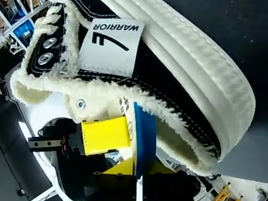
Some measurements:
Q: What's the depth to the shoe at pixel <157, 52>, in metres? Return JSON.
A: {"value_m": 0.084}
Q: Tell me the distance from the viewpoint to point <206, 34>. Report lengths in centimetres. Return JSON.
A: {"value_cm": 8.6}
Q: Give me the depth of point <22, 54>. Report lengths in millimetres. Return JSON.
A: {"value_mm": 2448}
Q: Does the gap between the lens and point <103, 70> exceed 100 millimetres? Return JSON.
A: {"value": false}
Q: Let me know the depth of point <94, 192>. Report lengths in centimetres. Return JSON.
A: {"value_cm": 7.0}
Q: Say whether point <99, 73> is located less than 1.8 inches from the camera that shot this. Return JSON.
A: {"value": false}
